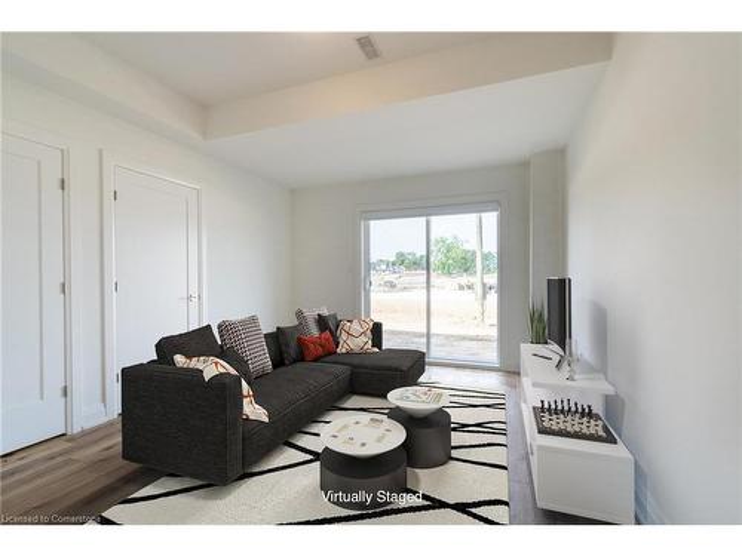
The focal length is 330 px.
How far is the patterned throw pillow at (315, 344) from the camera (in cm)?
327.9
